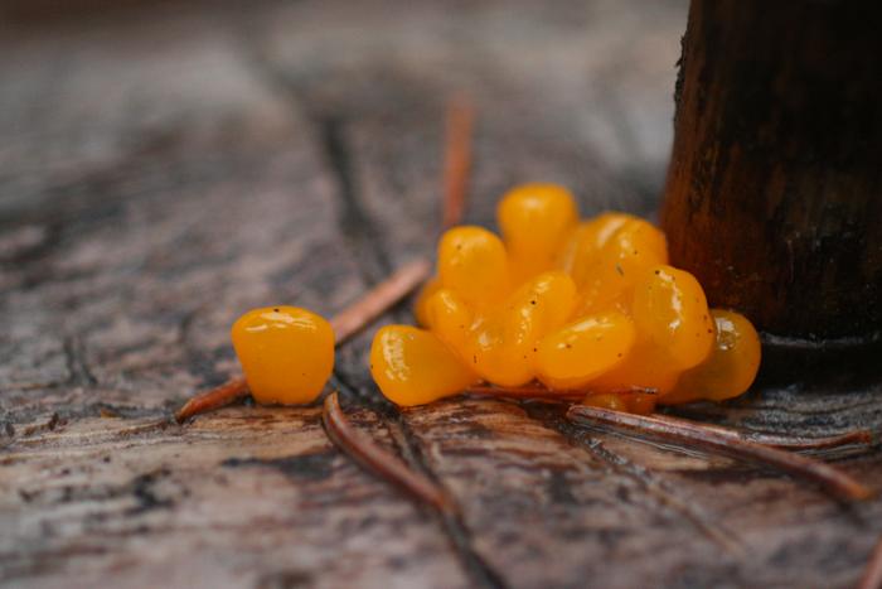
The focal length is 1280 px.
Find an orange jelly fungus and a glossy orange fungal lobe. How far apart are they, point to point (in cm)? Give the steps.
Orange jelly fungus: pixel (563, 313), depth ~ 7.2 cm
Glossy orange fungal lobe: pixel (519, 329), depth ~ 7.0 cm
Difference across the image ~ 0.3 cm
Depth difference = 7.2 - 7.0 = 0.2 cm
Total distance = sqrt(difference across the image**2 + depth difference**2) = sqrt(0.3**2 + 0.2**2) = 0.4 cm
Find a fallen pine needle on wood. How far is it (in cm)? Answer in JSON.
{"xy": [726, 448], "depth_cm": 6.7}
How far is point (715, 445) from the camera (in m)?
0.07
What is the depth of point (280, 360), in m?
0.07
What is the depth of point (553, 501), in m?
0.06
